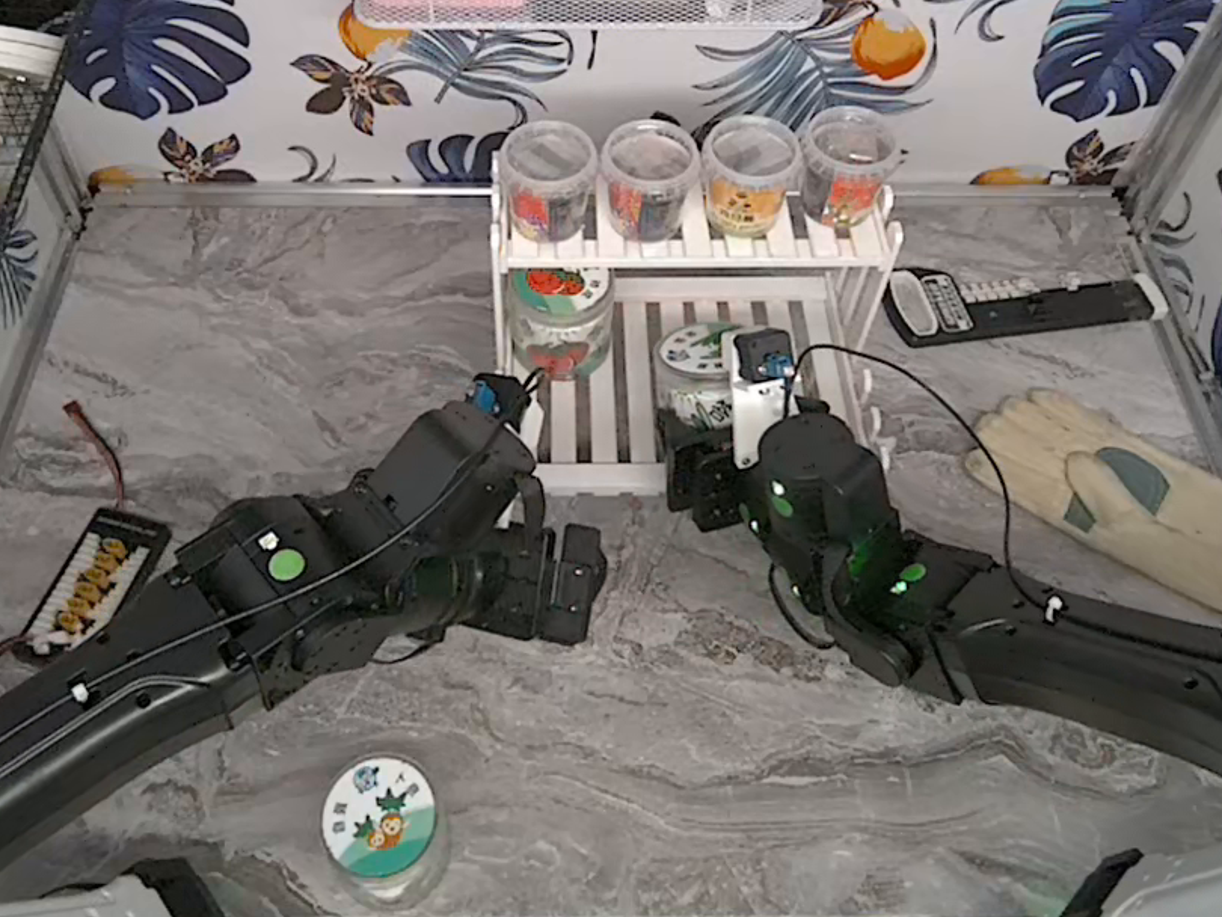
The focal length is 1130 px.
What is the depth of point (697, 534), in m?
0.986
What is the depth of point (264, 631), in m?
0.479
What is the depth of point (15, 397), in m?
1.122
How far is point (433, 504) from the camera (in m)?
0.536
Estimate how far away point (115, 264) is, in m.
1.184
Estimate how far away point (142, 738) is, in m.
0.458
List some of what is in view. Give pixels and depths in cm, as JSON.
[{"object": "clear jar", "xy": [752, 165], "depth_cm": 79.2}, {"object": "black remote control", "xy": [921, 305], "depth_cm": 113.7}]
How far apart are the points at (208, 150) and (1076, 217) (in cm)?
95.3
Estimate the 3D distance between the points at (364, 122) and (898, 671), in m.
0.823
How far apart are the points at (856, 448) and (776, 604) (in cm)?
14.8
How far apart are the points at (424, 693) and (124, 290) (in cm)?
54.6
